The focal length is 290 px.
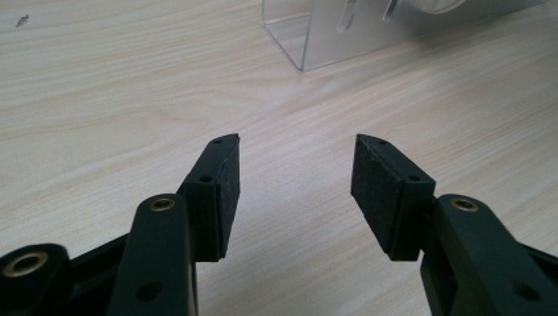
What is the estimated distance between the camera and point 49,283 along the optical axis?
5.2 centimetres

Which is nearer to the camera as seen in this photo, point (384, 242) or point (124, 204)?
point (384, 242)

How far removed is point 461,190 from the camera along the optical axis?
16.2 centimetres

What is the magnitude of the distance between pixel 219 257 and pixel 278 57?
0.553 feet

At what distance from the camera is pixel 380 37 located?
0.701 ft

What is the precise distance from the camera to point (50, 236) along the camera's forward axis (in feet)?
0.430

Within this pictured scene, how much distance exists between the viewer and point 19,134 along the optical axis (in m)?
0.160

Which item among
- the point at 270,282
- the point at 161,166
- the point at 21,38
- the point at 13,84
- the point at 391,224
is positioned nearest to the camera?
the point at 391,224

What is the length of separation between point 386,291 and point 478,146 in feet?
0.382

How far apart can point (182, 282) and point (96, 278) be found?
0.028m

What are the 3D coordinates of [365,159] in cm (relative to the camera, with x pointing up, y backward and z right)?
(-0.1, -10.0, 3.1)

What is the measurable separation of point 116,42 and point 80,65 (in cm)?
3.1

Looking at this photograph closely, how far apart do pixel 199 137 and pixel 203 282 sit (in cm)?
8.1

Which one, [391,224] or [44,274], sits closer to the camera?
[44,274]

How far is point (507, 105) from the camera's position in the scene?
0.204 m

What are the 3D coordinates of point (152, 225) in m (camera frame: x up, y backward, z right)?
(-0.016, -0.065, -0.029)

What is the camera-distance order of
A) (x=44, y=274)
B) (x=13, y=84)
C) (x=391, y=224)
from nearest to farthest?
1. (x=44, y=274)
2. (x=391, y=224)
3. (x=13, y=84)

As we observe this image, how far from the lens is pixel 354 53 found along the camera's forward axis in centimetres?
21.4

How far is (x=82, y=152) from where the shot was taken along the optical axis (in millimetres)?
157

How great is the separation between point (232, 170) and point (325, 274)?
0.234ft

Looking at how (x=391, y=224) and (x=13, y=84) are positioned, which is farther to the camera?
(x=13, y=84)

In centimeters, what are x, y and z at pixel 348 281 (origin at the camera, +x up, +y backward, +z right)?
(-5.7, -13.0, 3.2)

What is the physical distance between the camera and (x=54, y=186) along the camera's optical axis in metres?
0.145
